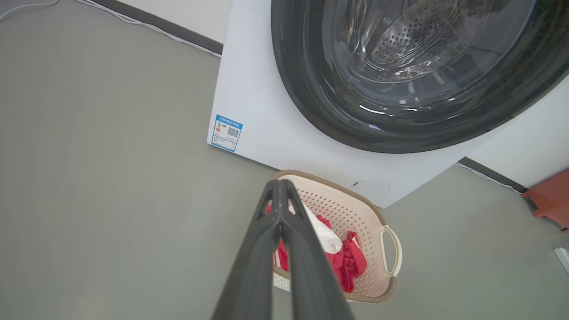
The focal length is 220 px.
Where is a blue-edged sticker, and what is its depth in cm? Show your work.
Pixel: (228, 128)
Endpoints: (214, 129), (238, 137)
Apparent span = √((238 − 214)² + (137 − 129)²) = 25 px
Actual span ≈ 6.7 cm
Depth = focal length × actual span / apparent span = 220 × 6.7 / 25 = 59.0 cm
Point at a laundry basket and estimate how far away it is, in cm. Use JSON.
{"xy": [352, 214], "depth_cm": 54.9}
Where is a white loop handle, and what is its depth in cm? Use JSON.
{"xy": [386, 228], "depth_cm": 48.8}
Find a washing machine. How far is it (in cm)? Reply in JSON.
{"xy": [370, 87], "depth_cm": 44.9}
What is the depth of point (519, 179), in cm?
102.2
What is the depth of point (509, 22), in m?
0.324
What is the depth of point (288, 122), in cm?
53.3
